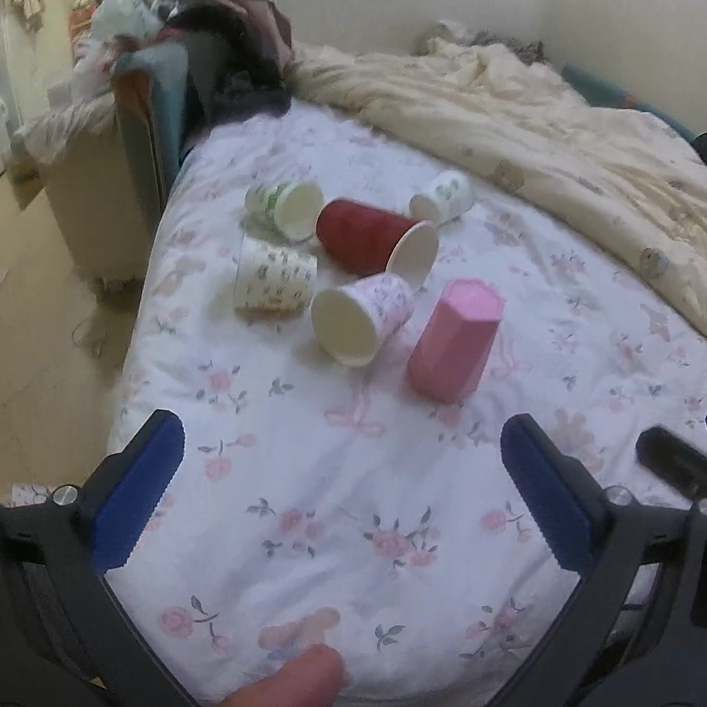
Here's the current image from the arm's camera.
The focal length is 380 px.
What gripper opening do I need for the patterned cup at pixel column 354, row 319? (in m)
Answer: about 0.060 m
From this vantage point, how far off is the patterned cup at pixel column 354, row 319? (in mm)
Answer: about 294 mm
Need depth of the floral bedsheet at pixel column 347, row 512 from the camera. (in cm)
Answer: about 23.1 cm
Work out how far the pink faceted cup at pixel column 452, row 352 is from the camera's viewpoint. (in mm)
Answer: about 274 mm
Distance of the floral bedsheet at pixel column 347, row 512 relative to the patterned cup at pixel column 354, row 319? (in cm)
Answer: about 14.6 cm
